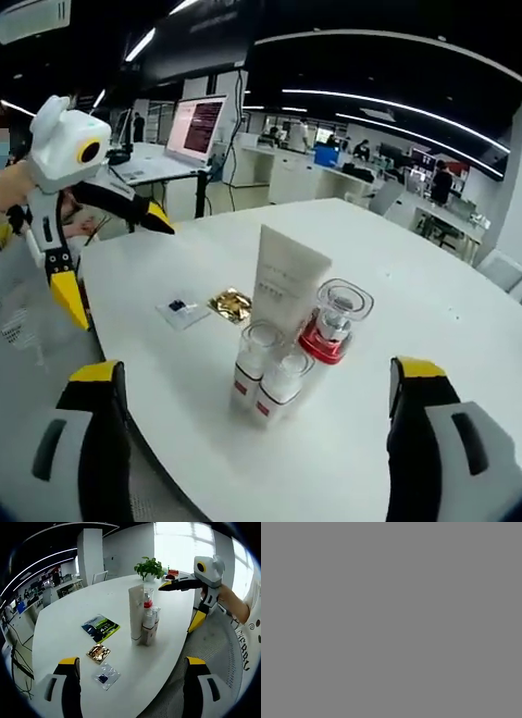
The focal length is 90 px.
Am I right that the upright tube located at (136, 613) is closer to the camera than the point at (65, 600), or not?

Yes.

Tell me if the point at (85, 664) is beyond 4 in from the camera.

Yes.

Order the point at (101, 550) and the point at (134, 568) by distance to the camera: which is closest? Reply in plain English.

That's the point at (134, 568).

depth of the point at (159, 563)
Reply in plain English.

I'd say 37.1 in.

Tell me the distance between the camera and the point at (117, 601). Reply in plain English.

About 21.9 in from the camera.

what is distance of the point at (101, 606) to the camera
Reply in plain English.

It's 19.8 in away.

